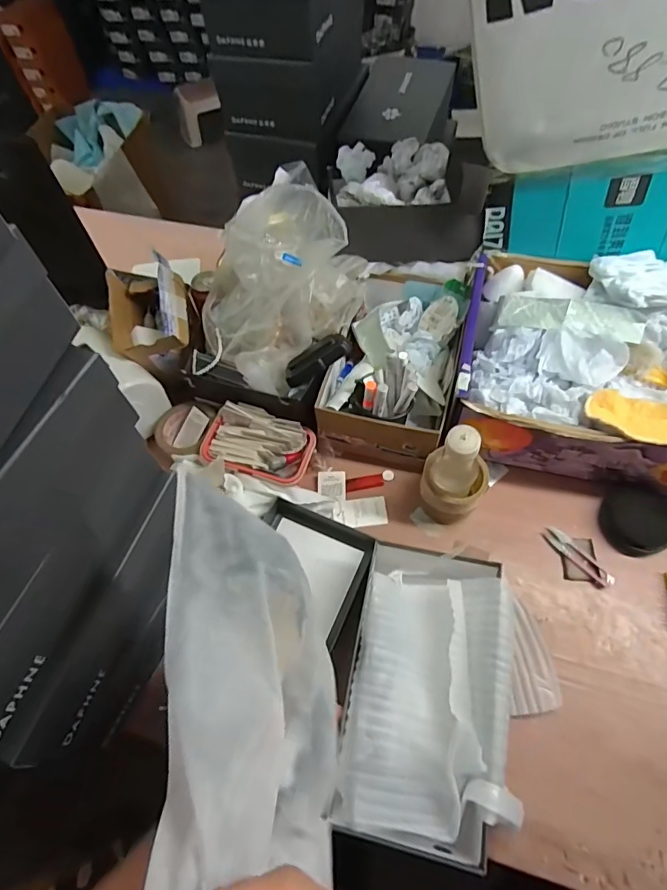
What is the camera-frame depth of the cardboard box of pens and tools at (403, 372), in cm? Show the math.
Edges: (418, 281), (370, 462)
Real span parallel to the image plane ≈ 29.8 cm
Span in the image = √((418 − 370)² + (462 − 281)²) = 187 px
Focal length ≈ 470 px
Distance from the camera = focal length × real span / span in the image = 470 × 29.8 / 187 = 74.9 cm
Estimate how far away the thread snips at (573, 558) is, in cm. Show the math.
Edges: (544, 529), (612, 585)
Real span parallel to the image plane ≈ 12.2 cm
Span in the image = √((612 − 544)² + (585 − 529)²) = 88 px
Distance from the camera = focal length × real span / span in the image = 470 × 12.2 / 88 = 65.2 cm
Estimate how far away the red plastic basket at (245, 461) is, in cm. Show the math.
Edges: (207, 429), (311, 460)
Real span parallel to the image plane ≈ 16.5 cm
Span in the image = √((311 − 207)² + (460 − 429)²) = 109 px
Distance from the camera = focal length × real span / span in the image = 470 × 16.5 / 109 = 71.1 cm
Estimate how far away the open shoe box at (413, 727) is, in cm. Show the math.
Edges: (465, 559), (419, 853)
Real span parallel to the image plane ≈ 34.7 cm
Span in the image = √((465 − 419)² + (853 − 559)²) = 298 px
Distance from the camera = focal length × real span / span in the image = 470 × 34.7 / 298 = 54.7 cm
